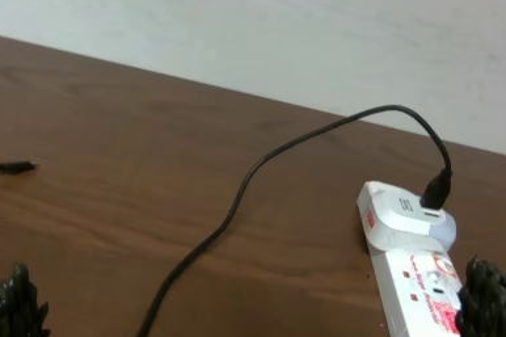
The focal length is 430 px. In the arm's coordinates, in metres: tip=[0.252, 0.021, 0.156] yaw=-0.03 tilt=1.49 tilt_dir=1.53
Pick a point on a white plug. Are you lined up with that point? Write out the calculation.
White plug: at (410, 231)
Spot straight below the gripper: below the picture
Gap right in the picture ≈ 0.155 m
Gap up in the picture ≈ 0.203 m
Picture right, in the arm's axes = (cos(yaw), sin(yaw)) = (cos(-0.03), sin(-0.03)) = (1.000, -0.030)
Picture up, in the arm's axes = (-sin(yaw), cos(yaw)) = (0.030, 1.000)
Move = gap right × picture right + gap up × picture up = 0.155 × (1.000, -0.030) + 0.203 × (0.030, 1.000) = (0.161, 0.198) m
New position = tip + move = (0.252, 0.021) + (0.161, 0.198) = (0.413, 0.219) m
Distance to move = √(0.161² + 0.198²) = 0.255 m
Lined up (within 0.02 m)? 0.255 ≥ 0.02, so no
